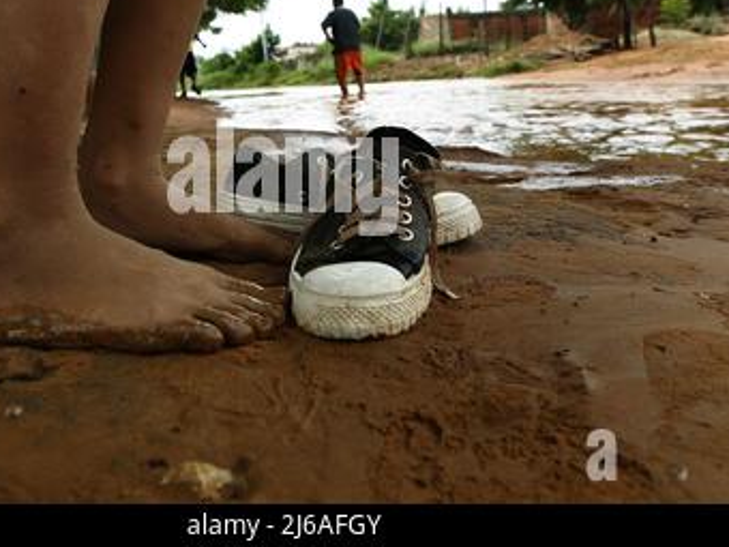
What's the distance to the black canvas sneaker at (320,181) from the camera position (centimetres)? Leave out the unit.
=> 93.6
